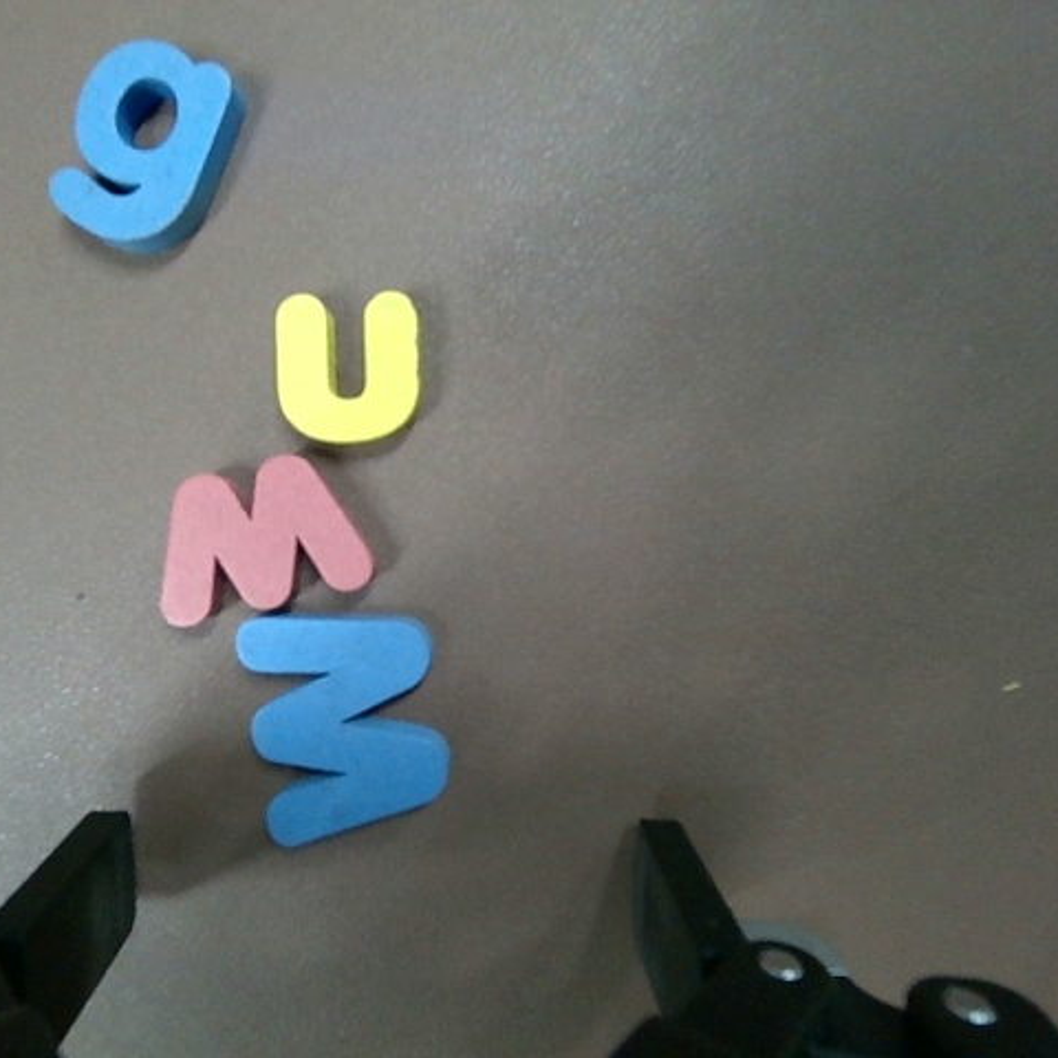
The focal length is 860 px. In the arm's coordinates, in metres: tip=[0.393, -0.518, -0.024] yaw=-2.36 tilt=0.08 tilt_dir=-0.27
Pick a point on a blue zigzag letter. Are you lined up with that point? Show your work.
Blue zigzag letter: pixel (384, 765)
Where the gripper would land: (385, 861)
Error right in the image ≈ 0.003 m
Error up in the image ≈ 0.025 m
Image right, in the arm's axes = (cos(yaw), sin(yaw)) = (cos(-2.36), sin(-2.36)) = (-0.710, -0.704)
Image up, in the arm's axes = (-sin(yaw), cos(yaw)) = (0.704, -0.710)
Move = error right × image right + error up × image up = 0.003 × (-0.710, -0.704) + 0.025 × (0.704, -0.710) = (0.015, -0.020) m
Goal = tip + move = (0.393, -0.518) + (0.015, -0.020) = (0.408, -0.538) m
Distance to move = √(0.015² + (-0.020)²) = 0.025 m
Lined up (within 0.02 m)? 0.025 ≥ 0.02, so no
